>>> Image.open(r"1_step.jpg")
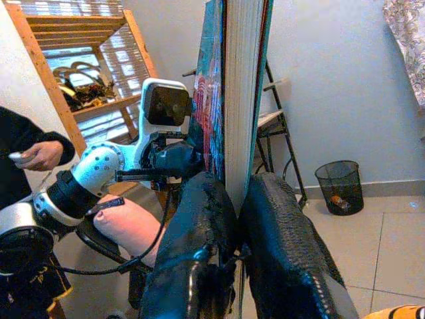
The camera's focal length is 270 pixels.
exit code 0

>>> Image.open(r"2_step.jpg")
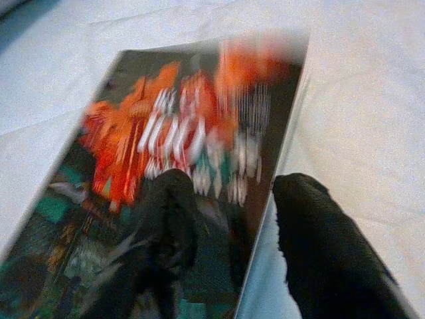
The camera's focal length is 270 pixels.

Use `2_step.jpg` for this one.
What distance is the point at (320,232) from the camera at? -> The depth is 6.7 cm.
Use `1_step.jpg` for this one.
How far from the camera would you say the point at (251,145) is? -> About 7.6 cm.
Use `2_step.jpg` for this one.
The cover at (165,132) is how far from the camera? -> Around 17.8 cm.
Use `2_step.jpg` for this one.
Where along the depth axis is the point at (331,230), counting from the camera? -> I'd estimate 6.6 cm.
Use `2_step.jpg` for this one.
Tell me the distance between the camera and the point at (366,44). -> 23.3 cm or so.
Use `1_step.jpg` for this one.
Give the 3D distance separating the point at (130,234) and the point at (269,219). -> About 92.9 cm, straight-line.
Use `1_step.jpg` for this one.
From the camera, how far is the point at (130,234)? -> Around 91.3 cm.
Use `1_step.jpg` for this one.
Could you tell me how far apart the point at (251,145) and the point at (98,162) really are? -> Just about 29.0 cm.
